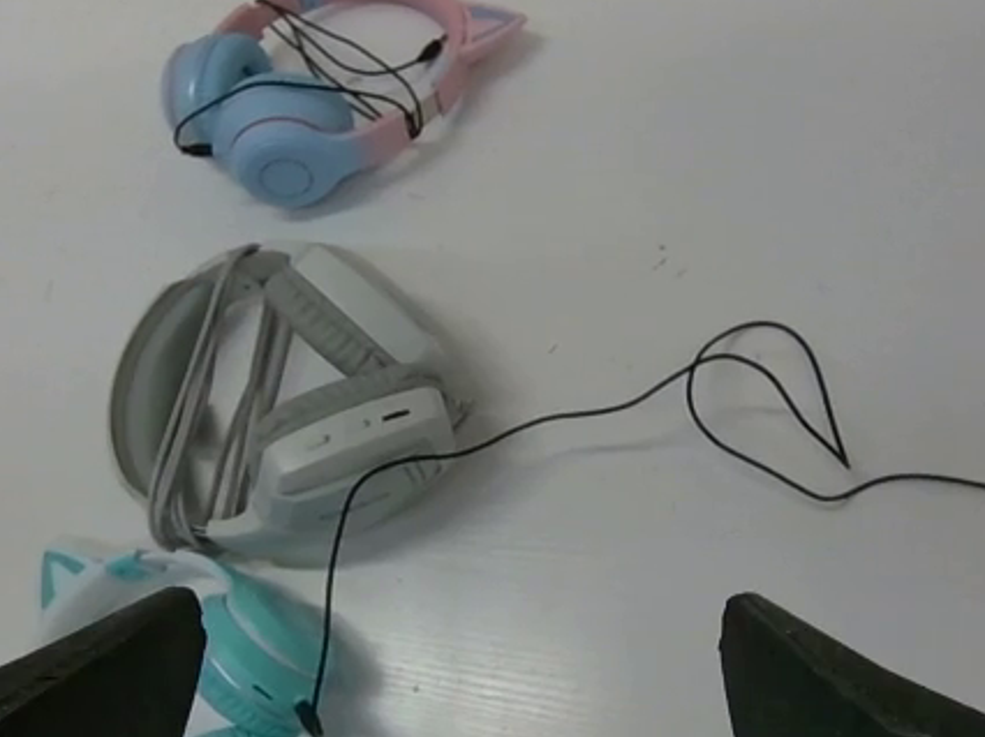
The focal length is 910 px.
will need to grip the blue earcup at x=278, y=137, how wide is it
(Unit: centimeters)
~8.2 centimeters

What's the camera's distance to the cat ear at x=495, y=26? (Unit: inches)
~23.2 inches

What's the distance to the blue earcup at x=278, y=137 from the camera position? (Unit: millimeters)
~548 millimeters

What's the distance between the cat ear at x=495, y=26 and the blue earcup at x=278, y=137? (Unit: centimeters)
~16.5 centimeters

